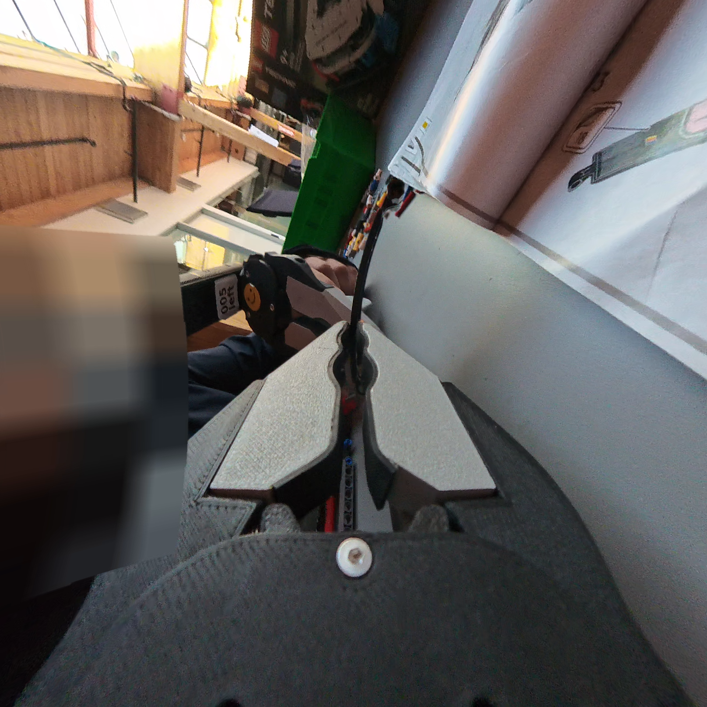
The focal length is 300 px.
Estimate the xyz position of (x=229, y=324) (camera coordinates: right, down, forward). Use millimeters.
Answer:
(-399, -95, 958)

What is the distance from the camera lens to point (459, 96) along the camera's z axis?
140 mm

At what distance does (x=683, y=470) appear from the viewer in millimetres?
66

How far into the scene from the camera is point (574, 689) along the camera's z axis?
38 mm

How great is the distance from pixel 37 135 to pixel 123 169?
1539 mm

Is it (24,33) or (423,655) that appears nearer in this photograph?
(423,655)

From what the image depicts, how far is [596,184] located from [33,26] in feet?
20.654

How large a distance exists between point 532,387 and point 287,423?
87 millimetres

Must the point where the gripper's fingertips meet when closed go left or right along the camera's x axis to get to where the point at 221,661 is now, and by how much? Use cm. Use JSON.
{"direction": "left", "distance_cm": 1.7}

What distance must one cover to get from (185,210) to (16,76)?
236.8 cm

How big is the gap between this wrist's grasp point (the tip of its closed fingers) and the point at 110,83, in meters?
5.156

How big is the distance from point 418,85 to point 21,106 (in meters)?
4.455

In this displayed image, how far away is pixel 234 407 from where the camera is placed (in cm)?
8.5

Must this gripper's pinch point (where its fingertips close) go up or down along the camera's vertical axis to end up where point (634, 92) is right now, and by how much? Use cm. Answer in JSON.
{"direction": "up", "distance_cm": 7.3}

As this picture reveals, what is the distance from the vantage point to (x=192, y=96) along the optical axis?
4.978 meters

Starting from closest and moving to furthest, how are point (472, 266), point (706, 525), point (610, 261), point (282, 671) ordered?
point (282, 671)
point (706, 525)
point (610, 261)
point (472, 266)

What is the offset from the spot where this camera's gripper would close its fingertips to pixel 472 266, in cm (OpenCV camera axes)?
(6.6, -3.4, 0.9)

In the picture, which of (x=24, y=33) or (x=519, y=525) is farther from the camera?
(x=24, y=33)

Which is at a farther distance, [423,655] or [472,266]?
[472,266]

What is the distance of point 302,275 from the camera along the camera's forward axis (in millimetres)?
232

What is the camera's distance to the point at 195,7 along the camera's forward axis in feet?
15.948

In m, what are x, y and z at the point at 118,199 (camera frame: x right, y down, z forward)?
(-3.229, -2.111, 4.073)

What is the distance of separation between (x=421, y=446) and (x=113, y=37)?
705.7cm

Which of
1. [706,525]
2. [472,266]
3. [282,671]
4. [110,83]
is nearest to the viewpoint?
[282,671]

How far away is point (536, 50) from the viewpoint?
0.107 m

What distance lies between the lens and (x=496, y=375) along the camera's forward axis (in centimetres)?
12.4

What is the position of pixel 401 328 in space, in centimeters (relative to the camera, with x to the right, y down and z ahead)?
(3.6, -1.9, 22.2)
